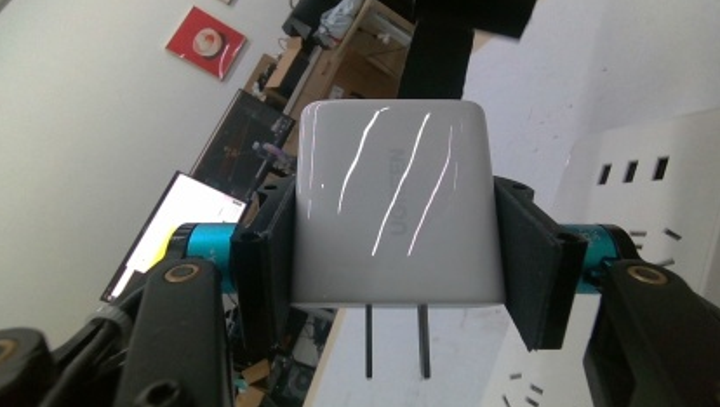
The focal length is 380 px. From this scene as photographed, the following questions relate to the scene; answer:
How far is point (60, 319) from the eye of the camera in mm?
2426

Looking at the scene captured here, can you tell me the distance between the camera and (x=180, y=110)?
271.9cm

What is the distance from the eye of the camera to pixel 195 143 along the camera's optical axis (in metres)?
2.73

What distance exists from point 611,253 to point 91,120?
3.17 m

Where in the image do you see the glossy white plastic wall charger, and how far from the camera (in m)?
(393, 216), 0.082 m

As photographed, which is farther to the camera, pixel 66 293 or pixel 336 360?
pixel 66 293

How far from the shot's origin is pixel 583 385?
0.534 ft

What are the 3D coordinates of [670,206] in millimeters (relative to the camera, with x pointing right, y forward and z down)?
(136, 165, 1)

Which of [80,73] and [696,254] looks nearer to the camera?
[696,254]

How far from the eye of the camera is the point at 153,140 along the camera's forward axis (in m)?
2.65

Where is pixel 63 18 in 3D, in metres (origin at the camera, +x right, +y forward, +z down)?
(-2.043, 2.546, -1.277)

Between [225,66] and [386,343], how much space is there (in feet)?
9.59

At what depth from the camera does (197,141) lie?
8.985ft

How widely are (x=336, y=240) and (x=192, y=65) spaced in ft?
10.30

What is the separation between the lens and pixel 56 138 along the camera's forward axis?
8.136 feet

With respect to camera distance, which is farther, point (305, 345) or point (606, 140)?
point (305, 345)

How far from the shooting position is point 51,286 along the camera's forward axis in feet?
7.94

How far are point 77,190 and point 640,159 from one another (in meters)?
3.08
